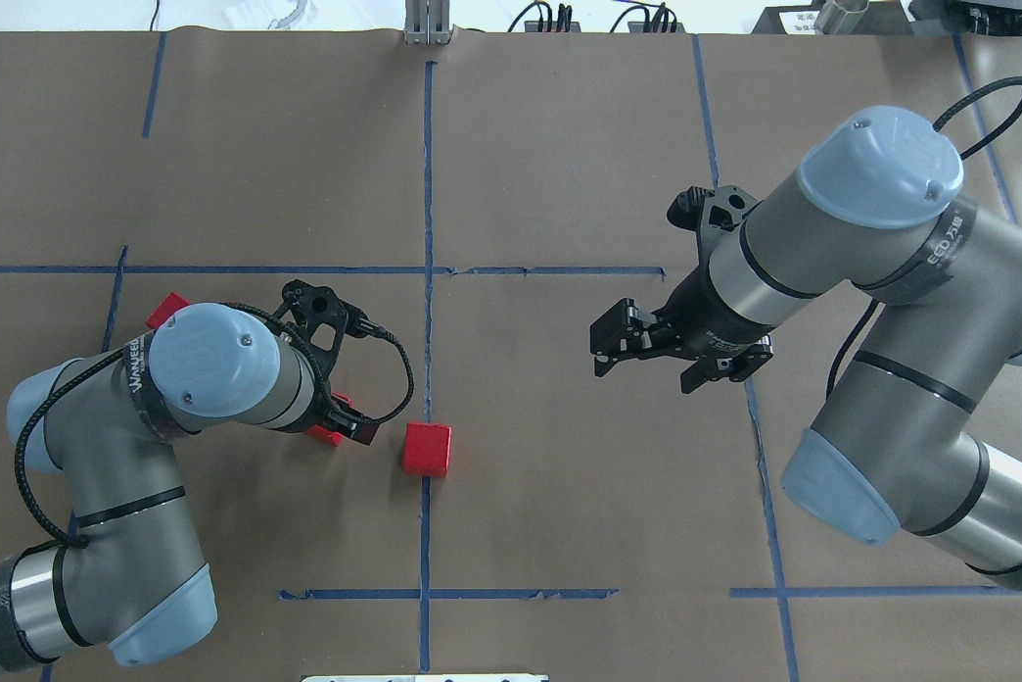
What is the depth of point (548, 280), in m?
0.892
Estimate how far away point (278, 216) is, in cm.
92.8
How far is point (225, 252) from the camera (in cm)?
90.4
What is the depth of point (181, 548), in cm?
49.0
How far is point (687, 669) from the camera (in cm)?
73.4
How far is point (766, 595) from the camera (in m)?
0.759
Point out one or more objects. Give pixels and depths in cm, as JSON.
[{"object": "aluminium frame post", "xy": [425, 22], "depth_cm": 99.3}]
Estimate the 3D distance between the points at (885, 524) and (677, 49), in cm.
82.3
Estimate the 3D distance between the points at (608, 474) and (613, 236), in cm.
32.3
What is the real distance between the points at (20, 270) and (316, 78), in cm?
48.5
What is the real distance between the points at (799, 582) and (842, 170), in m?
0.541
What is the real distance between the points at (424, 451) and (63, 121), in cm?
71.3
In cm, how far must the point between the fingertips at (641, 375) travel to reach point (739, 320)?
15.9
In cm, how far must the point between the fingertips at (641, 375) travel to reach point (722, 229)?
17.8
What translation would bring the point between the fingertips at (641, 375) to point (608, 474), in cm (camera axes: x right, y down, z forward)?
-0.1, 12.0, 13.2
